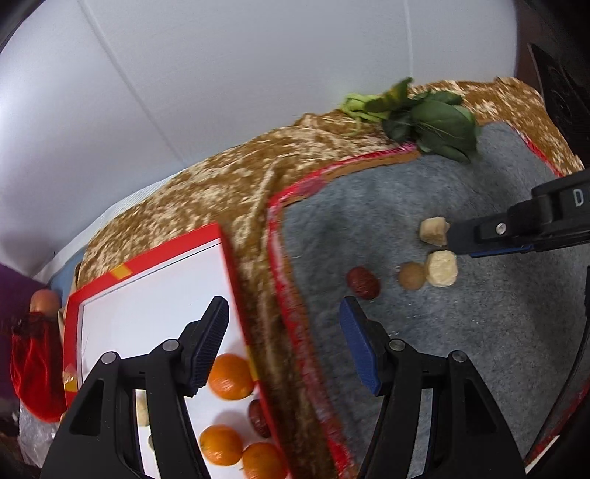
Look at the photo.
Locate a wrinkled red date and estimate the distance from the camera (cm). Answer: (x=260, y=418), 12 cm
Locate the fuzzy grey mat with one point. Answer: (x=461, y=324)
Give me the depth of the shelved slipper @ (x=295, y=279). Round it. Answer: not in the image
The brown mottled cloth @ (x=229, y=184): less than 12 cm from camera? Answer: no
